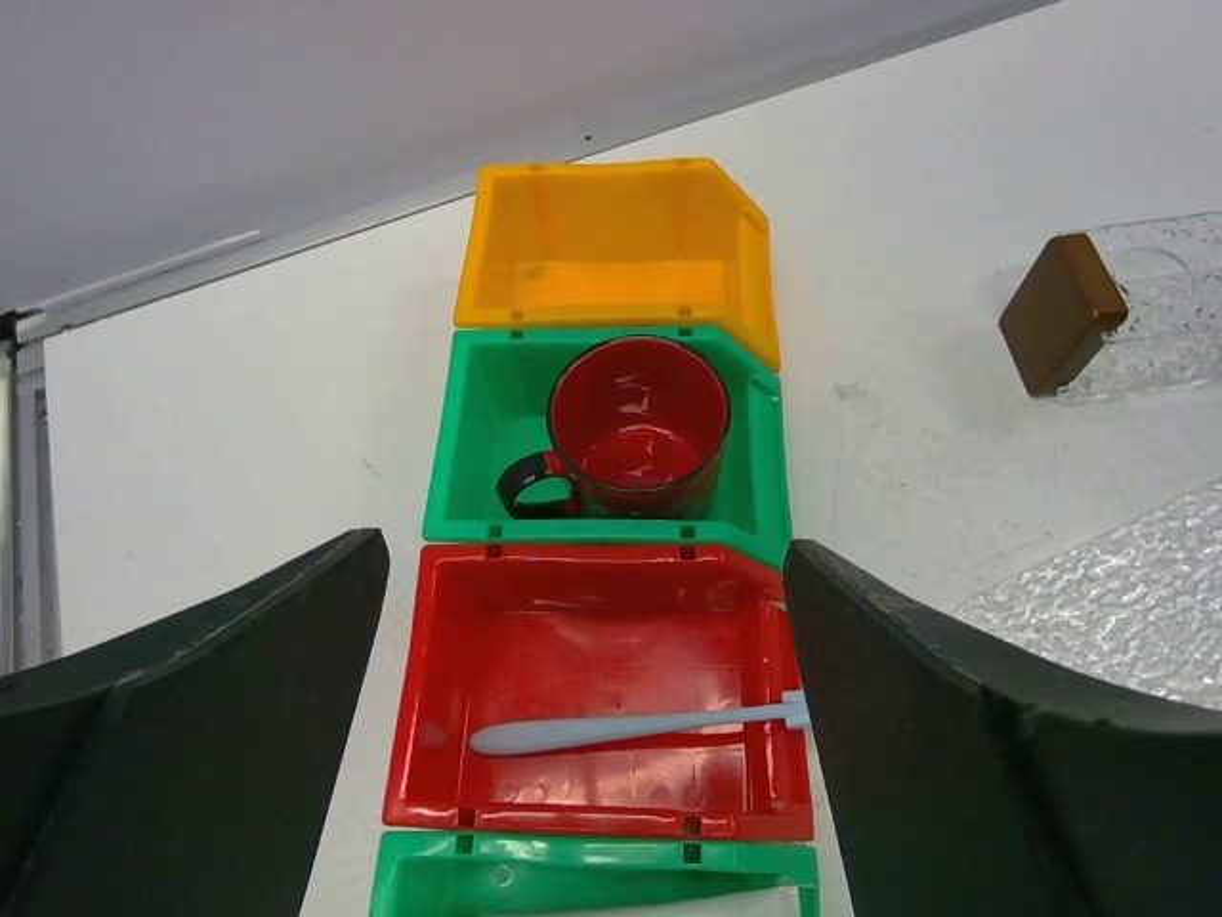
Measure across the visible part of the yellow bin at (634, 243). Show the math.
True size ≈ 18.0 cm
Opposite edges: (472, 228), (769, 267)
Size in pixels = √((769 - 472)² + (267 - 228)²) = 300 px
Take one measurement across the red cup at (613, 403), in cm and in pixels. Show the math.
True size ≈ 9.1 cm
Opposite edges: (613, 339), (613, 514)
Size in pixels = 514 - 339 = 175 px
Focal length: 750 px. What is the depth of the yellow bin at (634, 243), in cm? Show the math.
Depth = focal length × true size / size in pixels = 750 × 18.0 / 300 = 45.0 cm
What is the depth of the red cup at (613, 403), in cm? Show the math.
Depth = focal length × true size / size in pixels = 750 × 9.1 / 175 = 39.0 cm
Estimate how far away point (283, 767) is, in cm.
10.6
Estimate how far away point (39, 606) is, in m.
0.439
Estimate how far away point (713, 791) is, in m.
0.365
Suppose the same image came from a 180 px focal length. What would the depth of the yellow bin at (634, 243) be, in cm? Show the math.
Depth = focal length × true size / size in pixels = 180 × 18.0 / 300 = 10.8 cm
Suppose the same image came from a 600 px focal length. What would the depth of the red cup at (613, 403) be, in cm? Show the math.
Depth = focal length × true size / size in pixels = 600 × 9.1 / 175 = 31.2 cm
